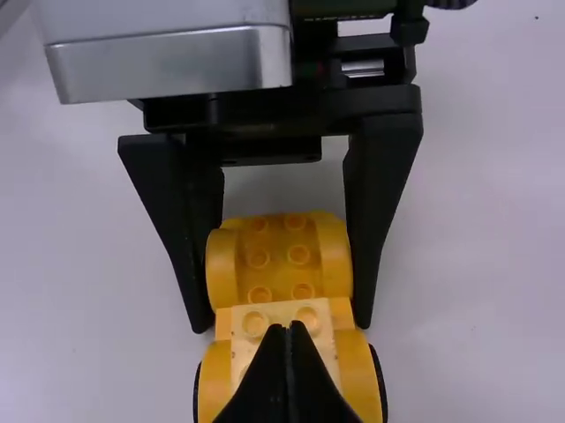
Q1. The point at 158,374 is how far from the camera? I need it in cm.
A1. Around 13.5 centimetres

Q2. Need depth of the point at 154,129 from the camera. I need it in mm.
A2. Around 112 millimetres

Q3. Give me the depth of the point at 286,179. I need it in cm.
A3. Around 18.6 centimetres

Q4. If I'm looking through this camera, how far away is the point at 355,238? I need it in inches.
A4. Around 4.9 inches

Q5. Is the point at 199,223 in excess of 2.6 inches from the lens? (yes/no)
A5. Yes

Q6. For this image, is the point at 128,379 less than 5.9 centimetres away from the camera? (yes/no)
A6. No

